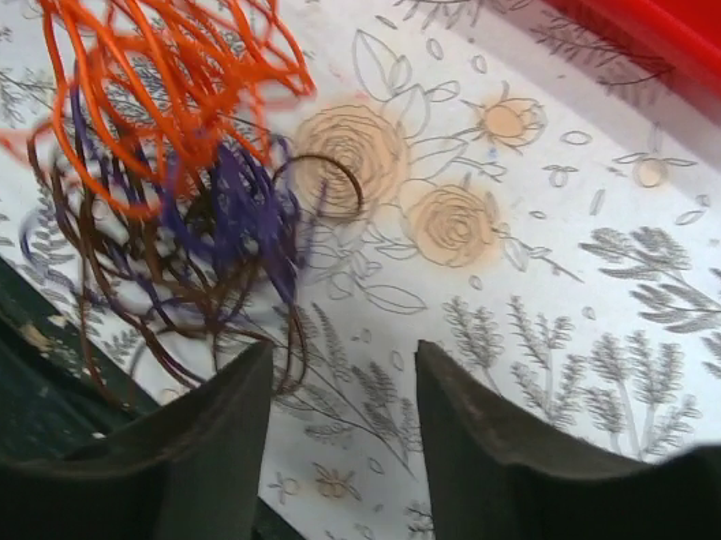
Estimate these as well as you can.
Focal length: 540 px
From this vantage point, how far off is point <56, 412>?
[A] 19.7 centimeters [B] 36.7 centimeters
A

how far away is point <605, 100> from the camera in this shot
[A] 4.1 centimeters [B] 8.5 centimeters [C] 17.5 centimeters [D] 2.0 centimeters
C

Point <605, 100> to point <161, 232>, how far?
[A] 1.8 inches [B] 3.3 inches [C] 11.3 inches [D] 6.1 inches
D

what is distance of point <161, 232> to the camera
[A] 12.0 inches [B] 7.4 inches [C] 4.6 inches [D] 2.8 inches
B

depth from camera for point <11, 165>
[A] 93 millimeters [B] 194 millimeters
B

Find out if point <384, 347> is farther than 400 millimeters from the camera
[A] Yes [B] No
B

